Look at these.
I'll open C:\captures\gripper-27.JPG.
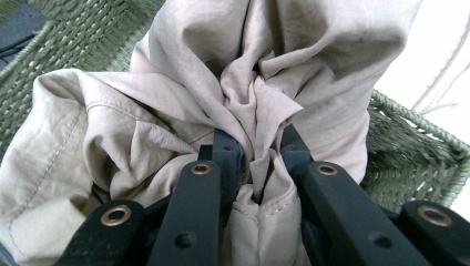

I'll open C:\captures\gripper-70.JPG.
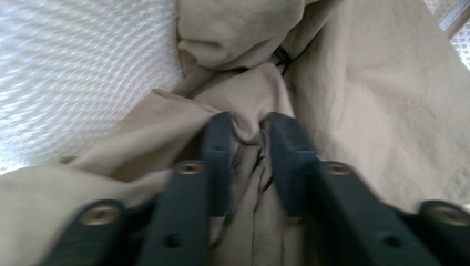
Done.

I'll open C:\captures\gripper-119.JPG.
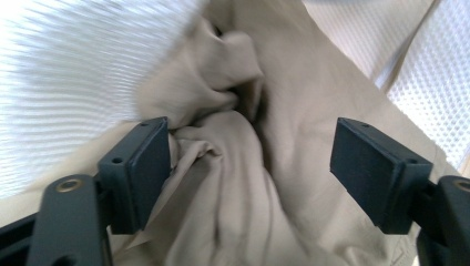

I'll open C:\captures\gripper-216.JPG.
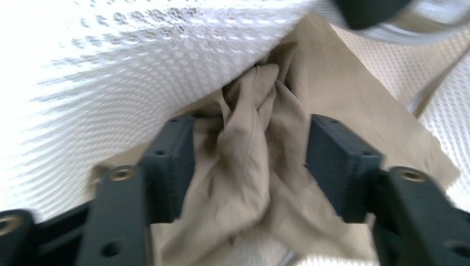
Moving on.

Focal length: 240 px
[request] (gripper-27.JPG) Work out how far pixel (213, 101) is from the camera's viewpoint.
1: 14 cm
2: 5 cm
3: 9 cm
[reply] 3
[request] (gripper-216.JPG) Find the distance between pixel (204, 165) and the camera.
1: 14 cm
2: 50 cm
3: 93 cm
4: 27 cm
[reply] 1
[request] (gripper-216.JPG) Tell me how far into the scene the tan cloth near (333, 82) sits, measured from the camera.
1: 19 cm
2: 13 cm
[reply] 1
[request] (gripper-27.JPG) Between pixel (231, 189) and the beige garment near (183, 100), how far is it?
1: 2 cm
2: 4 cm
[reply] 2
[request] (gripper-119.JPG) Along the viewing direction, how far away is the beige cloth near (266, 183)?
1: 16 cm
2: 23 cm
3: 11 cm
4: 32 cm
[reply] 1
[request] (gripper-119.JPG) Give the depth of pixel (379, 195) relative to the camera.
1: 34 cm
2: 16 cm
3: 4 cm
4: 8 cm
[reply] 4
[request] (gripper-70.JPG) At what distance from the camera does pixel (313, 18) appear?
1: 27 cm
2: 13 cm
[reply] 2
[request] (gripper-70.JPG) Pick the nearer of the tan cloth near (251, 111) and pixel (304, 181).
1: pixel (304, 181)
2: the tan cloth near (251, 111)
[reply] 1
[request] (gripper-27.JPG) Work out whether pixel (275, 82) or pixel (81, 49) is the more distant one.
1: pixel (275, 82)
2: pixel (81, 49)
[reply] 2
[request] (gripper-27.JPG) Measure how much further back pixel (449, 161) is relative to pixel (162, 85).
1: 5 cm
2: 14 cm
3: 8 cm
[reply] 1
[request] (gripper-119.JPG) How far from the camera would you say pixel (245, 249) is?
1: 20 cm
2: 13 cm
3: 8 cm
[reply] 2
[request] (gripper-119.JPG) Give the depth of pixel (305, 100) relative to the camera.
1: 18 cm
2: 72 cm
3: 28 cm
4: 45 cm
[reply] 1
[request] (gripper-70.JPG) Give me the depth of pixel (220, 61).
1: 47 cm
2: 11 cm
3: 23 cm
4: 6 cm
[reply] 2
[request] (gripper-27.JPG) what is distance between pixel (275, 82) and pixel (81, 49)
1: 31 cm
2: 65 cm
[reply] 1
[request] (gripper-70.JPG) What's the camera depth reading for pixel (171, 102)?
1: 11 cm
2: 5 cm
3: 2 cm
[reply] 1
